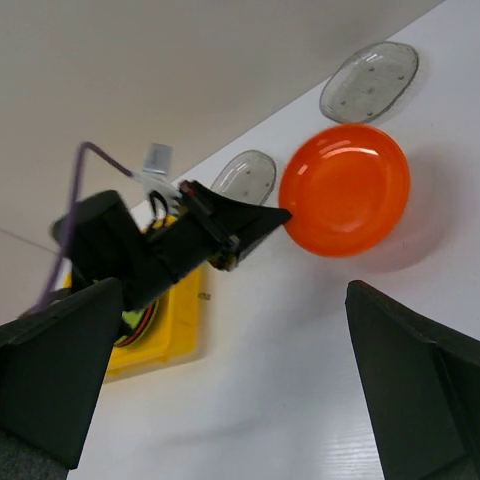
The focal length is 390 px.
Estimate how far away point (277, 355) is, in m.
0.495
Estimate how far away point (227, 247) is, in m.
0.397
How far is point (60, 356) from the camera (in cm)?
10.1
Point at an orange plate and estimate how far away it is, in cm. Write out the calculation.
Location: (344, 189)
Edges: (281, 206), (408, 174)
Size in the image = √((408 - 281)² + (206 - 174)²) = 131 px
Actual size ≈ 14.5 cm
Distance = focal length × actual size / size in the image = 390 × 14.5 / 131 = 43.2 cm
